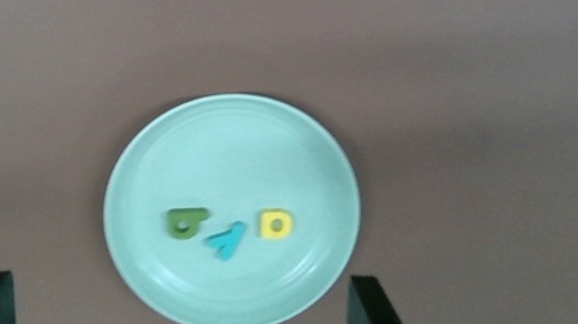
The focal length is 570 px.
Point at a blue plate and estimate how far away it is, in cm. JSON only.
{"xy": [231, 211], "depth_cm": 46.5}
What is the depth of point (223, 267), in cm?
47.3
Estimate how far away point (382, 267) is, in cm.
48.3
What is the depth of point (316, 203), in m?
0.46
